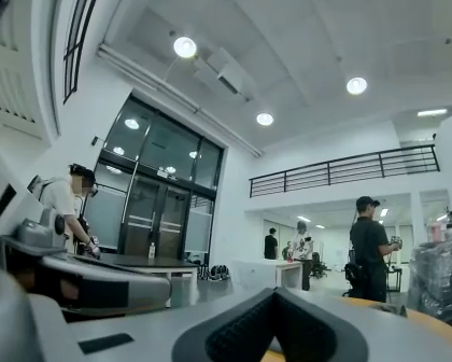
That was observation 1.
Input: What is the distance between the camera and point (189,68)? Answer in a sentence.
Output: The scene depth at point (189,68) is 4.46m.
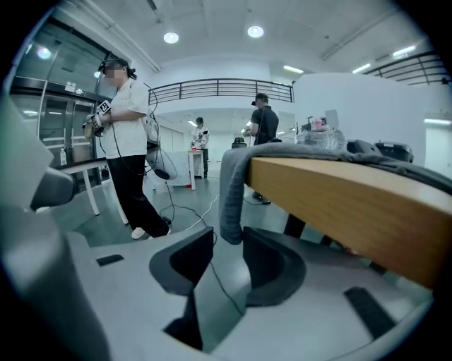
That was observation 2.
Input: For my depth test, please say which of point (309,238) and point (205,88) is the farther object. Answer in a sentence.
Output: Of point (309,238) and point (205,88), the one with the larger depth is point (205,88).
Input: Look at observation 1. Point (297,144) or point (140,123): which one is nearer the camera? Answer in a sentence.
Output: In the comparison between point (297,144) and point (140,123), the closer to the camera is point (140,123).
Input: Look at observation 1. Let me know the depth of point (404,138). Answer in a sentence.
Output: Point (404,138) is at a depth of 3.52m.
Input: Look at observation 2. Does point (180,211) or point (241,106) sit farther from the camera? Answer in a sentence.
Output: Ranking point (180,211) and point (241,106) by depth, the farther comes out as point (241,106).
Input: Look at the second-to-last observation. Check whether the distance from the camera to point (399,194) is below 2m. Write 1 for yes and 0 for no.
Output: 0
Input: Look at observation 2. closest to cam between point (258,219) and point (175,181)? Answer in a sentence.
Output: For point (258,219) versus point (175,181), closer to the camera is point (258,219).
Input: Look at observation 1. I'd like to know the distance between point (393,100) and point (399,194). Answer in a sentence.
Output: Taking depth into account, point (393,100) and point (399,194) are 3.08m apart.
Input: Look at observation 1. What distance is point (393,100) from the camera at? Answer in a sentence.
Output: Point (393,100) sits 3.09m from the camera.
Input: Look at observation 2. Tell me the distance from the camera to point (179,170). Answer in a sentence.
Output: The distance from the camera to point (179,170) is 1.91m.
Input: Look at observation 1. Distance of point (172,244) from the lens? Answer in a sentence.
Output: In camera coordinates, point (172,244) has a depth of 4.42m.
